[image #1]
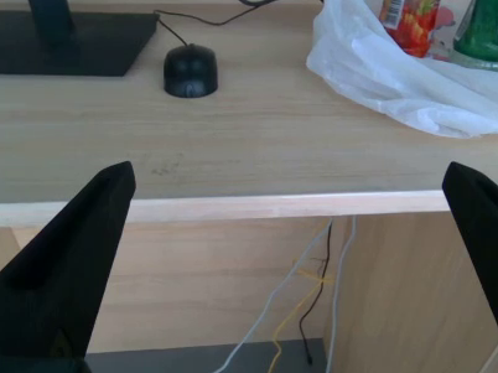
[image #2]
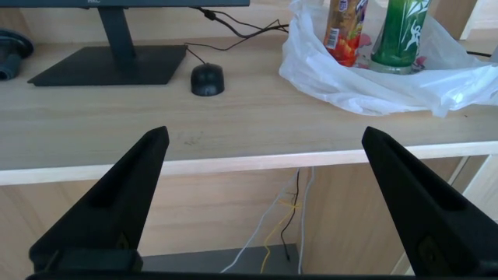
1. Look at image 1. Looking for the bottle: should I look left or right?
Right
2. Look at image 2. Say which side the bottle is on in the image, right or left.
Right
